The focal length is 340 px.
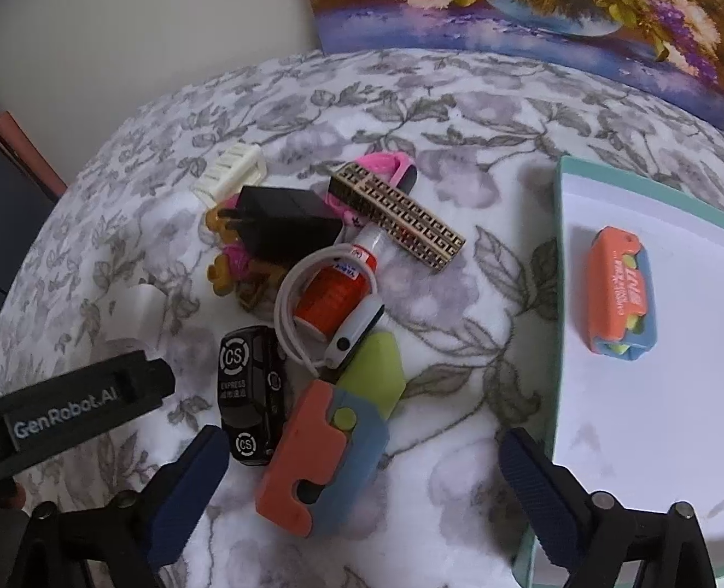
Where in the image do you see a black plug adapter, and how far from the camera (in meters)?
(284,218), 0.167 meters

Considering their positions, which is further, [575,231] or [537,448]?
[575,231]

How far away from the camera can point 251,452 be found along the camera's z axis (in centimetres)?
14.2

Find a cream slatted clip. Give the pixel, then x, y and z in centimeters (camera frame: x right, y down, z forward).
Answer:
(231,172), at (-8.8, -8.5, 20.7)

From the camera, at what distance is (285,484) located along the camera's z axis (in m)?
0.125

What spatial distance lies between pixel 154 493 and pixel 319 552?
102 millimetres

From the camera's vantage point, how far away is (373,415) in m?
0.138

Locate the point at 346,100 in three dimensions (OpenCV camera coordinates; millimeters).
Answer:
(-15, -197, 301)

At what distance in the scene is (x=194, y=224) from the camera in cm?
25.5

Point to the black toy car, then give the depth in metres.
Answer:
(250,394), 0.144 metres

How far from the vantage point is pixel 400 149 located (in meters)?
0.241

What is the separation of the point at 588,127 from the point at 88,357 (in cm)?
48.1

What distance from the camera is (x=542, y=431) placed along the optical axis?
13.1cm

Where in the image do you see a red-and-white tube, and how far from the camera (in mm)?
(339, 284), 171 mm

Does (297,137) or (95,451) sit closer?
(95,451)

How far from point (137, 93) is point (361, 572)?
0.893 metres

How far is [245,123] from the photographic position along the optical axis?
32.9 cm

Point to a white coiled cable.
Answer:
(283, 307)

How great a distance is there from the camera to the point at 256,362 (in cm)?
15.3

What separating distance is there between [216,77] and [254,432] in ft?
1.958

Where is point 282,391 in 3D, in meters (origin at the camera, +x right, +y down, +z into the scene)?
(-0.042, 0.051, 0.167)

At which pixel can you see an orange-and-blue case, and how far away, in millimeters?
(620, 289), 131 millimeters

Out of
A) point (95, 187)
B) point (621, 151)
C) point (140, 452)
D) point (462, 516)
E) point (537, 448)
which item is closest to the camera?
point (537, 448)
